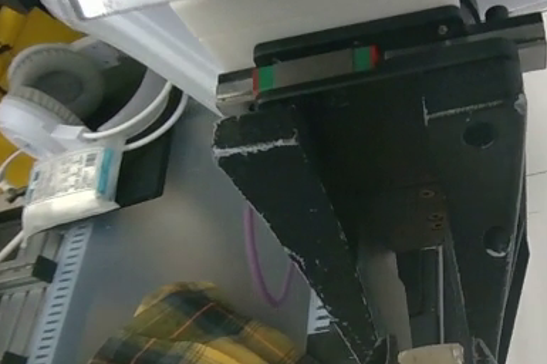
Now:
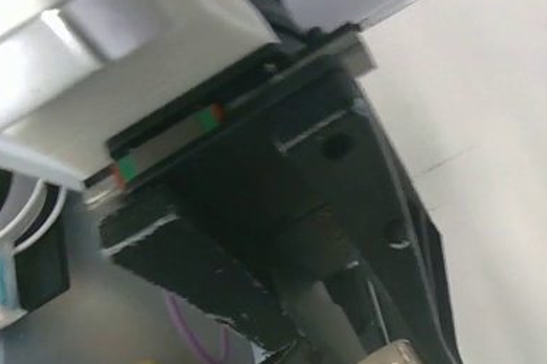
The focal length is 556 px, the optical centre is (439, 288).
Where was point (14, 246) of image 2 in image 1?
[126, 143]
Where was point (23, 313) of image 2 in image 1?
[115, 206]
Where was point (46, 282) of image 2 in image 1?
[143, 184]
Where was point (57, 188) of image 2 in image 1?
[181, 95]
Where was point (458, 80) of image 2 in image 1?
out of view
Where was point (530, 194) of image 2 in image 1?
out of view
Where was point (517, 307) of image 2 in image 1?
out of view
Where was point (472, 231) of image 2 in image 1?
out of view
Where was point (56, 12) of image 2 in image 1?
out of view
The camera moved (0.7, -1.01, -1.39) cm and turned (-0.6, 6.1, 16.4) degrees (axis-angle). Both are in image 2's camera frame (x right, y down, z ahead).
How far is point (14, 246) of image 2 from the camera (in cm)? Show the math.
Same point in image 1: (126, 143)
Lens distortion: small
With the camera's turn undone = (126, 143) rotated by (0.6, -6.1, -16.4) degrees = (10, 236)
Disparity in y = 236 - 246 = -10 px
Pixels from centre = 236 - 288 = -52 px
Depth = (focal length * move down - pixels from centre * move ahead) / disparity = (556 * (-1.01) - (-52) * (-1.39)) / (-10) = (-561.56 - 72.28) / (-10) = -633.84 / (-10) = 63.4 cm
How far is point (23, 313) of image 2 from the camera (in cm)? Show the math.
Same point in image 1: (115, 206)
Lens distortion: too large to triangulate
Estimated depth: about 62.4 cm
